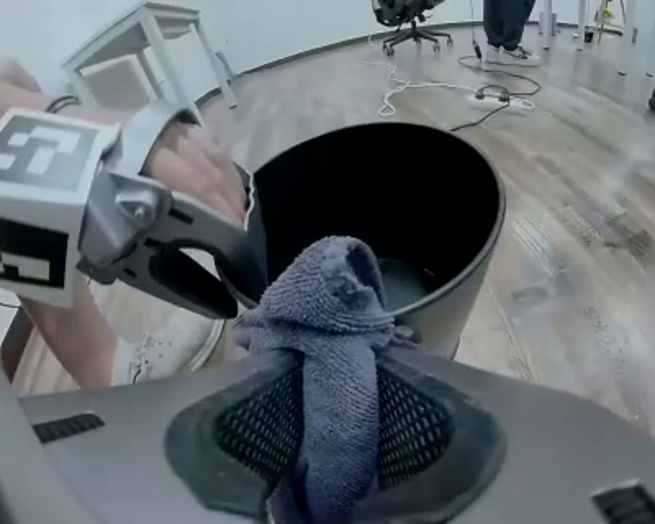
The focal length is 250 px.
Prompt: Which is the more faraway one, the point at 447,49 or the blue-grey cloth located at 334,285?
Response: The point at 447,49 lies farther out.

Prompt: Of the point at 524,320 and the point at 351,35, which one is farther from the camera?
Response: The point at 351,35.

Prompt: What's the range from the camera to the point at 125,315? Measure in cm.
Response: About 52.8 centimetres from the camera.

Prompt: Tell me how far it is between the point at 234,43 and the blue-grey cloth located at 334,285. Measure in cm.
Response: It's about 401.7 centimetres.

Prompt: The point at 120,210 and the point at 117,293: which one is nearer to the camera?
Response: That would be the point at 120,210.

